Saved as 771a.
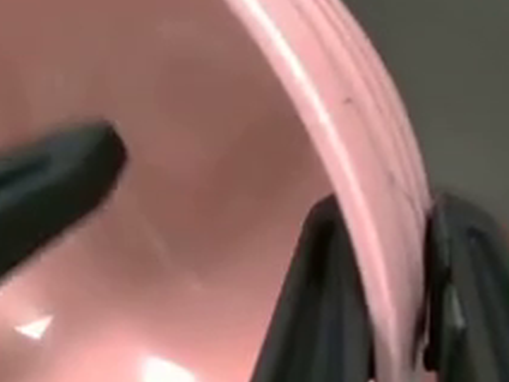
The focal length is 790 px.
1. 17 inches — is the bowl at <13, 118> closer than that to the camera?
yes
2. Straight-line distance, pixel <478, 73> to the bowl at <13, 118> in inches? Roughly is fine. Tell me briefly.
~18 inches
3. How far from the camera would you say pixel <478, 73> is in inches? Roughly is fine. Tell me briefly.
Looks like 23 inches.
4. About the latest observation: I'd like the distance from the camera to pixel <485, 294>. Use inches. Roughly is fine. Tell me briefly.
Depth: 4 inches.
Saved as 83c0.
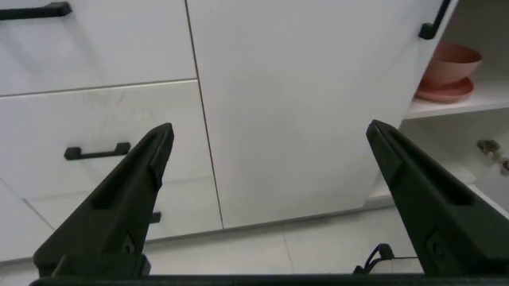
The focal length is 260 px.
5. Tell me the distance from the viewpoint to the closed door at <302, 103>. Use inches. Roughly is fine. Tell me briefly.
About 18 inches from the camera.
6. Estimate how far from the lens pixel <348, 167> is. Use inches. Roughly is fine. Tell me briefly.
Maybe 23 inches.
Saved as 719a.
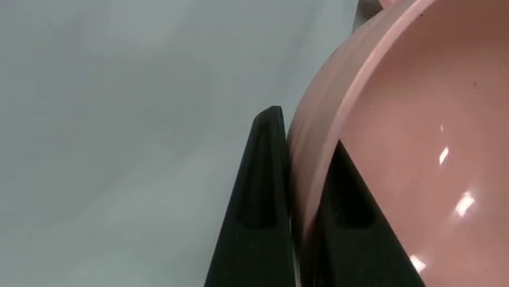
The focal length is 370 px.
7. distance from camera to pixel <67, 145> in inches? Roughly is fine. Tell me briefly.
Roughly 7 inches from the viewpoint.
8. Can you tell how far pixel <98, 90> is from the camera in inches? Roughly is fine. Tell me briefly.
7 inches or so.
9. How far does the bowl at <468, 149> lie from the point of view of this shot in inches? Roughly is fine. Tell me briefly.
The depth is 6 inches.
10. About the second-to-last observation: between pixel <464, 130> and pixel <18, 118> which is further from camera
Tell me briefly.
It's pixel <464, 130>.
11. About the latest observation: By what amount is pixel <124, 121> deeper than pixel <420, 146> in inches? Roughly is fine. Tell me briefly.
That's about 2 inches.
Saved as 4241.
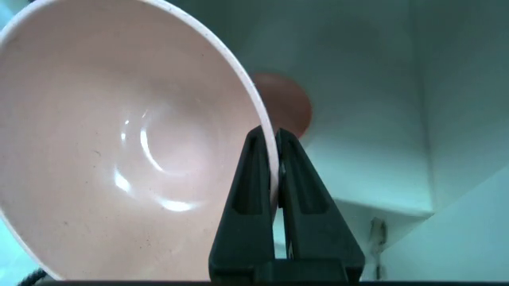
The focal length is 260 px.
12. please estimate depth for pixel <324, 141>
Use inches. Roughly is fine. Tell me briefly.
It's about 14 inches away.
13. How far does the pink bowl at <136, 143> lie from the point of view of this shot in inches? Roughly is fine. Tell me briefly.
7 inches, roughly.
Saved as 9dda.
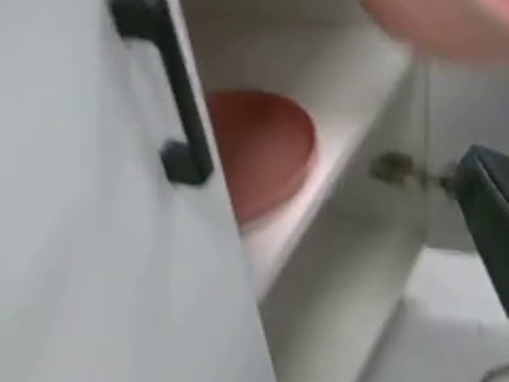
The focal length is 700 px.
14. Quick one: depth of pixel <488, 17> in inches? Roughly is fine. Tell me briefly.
About 15 inches from the camera.
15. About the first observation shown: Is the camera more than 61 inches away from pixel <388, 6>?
no
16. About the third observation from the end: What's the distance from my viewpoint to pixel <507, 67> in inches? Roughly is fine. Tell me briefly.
I'd say 6 inches.
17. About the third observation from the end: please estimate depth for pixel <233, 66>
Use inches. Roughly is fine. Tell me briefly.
I'd say 10 inches.
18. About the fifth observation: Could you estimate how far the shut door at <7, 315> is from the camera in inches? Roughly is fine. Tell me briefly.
The depth is 10 inches.
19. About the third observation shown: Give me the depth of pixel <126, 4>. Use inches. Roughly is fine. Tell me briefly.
Approximately 6 inches.
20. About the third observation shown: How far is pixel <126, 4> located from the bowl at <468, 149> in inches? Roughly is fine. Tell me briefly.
I'd say 6 inches.
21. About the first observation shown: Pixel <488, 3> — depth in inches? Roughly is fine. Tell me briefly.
25 inches.
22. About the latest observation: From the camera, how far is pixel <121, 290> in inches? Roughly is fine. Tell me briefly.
Looks like 13 inches.
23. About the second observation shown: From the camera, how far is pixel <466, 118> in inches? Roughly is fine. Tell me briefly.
Somewhere near 31 inches.
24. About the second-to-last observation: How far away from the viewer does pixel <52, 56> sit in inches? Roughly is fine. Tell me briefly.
Roughly 5 inches from the viewpoint.
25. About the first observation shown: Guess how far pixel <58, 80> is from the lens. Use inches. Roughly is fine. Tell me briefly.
I'd say 7 inches.
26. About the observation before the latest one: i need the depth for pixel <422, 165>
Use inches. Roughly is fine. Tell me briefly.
13 inches, roughly.
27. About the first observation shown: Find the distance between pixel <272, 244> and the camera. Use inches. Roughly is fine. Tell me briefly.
That's 6 inches.
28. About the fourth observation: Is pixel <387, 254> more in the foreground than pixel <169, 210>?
no
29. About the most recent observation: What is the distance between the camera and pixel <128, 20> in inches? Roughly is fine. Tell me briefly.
The depth is 11 inches.
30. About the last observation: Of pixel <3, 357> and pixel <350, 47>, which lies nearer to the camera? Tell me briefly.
It looks like pixel <3, 357> is nearer.
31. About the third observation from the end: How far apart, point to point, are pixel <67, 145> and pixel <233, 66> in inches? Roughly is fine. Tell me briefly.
approx 4 inches
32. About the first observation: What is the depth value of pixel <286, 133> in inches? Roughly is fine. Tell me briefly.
I'd say 6 inches.
